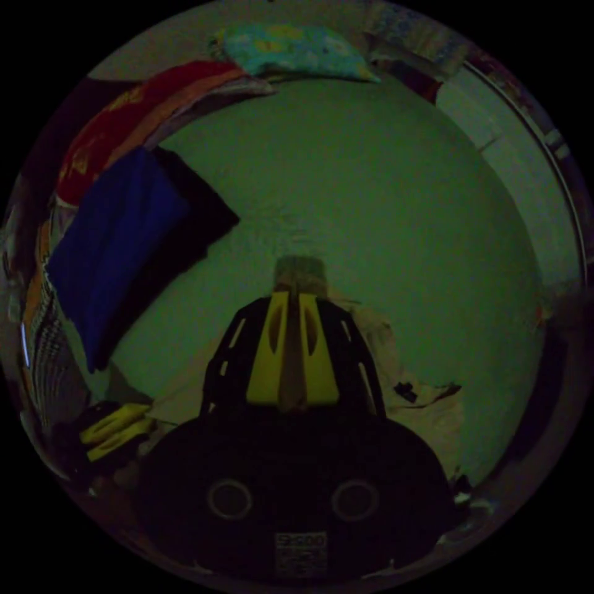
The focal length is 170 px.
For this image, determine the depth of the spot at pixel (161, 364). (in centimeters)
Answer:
20.5 cm
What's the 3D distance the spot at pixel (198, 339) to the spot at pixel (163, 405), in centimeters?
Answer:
14.8 cm
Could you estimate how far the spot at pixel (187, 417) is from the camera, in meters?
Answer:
0.210 m
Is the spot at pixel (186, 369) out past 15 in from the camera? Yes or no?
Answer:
No
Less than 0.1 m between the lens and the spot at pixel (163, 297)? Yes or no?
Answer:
No
